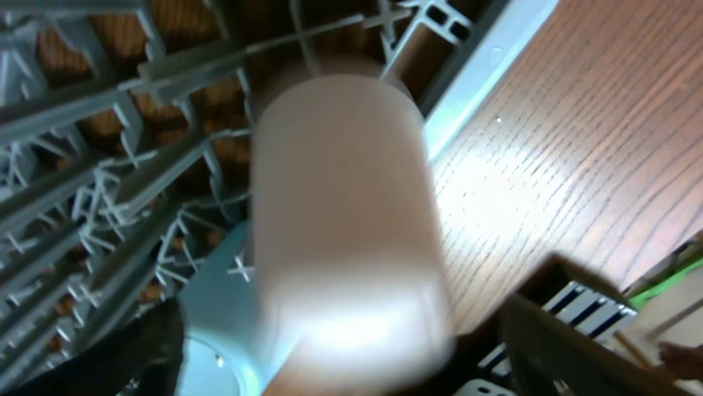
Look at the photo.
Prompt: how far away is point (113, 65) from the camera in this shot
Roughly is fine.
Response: 19 centimeters

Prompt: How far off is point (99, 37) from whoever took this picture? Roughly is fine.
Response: 18 centimeters

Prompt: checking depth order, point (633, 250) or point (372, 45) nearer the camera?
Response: point (372, 45)

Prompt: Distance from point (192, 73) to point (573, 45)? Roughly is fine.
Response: 19 centimeters

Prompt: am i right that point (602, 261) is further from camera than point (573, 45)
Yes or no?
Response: yes

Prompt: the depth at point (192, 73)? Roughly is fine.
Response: 17 centimeters

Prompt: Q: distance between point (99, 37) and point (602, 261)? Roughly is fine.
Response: 34 centimeters

